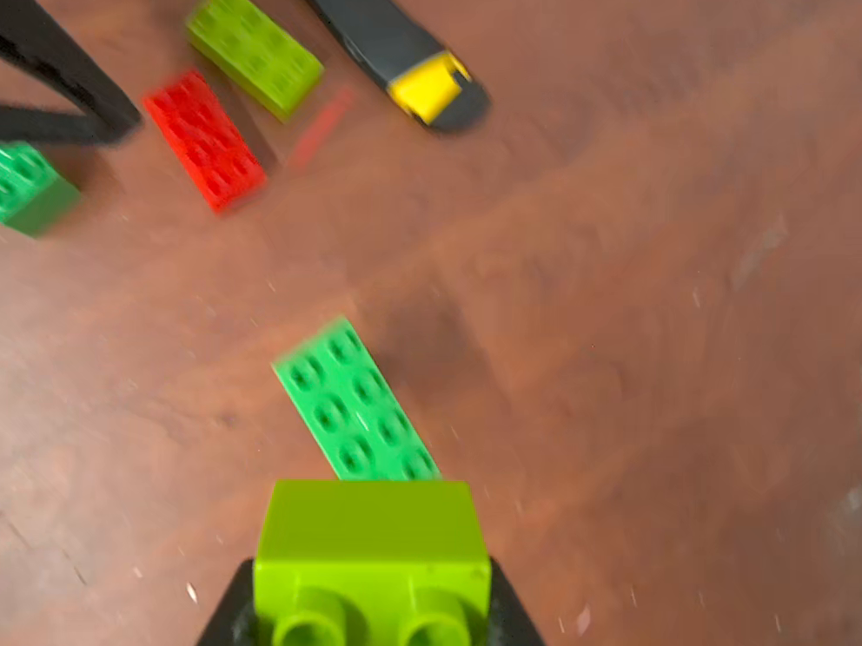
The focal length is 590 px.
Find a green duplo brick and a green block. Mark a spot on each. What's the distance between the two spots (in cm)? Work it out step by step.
Green duplo brick: at (9, 178), depth ≈ 26.0 cm
Green block: at (235, 34), depth ≈ 29.9 cm
Difference across the image ≈ 11.7 cm
Depth difference = 29.9 - 26.0 = 3.9 cm
Total distance = √(difference across the image² + depth difference²) = √(11.7² + 3.9²) = 12.3 cm
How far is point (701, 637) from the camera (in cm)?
32.1
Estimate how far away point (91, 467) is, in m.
0.282
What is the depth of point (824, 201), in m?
0.369
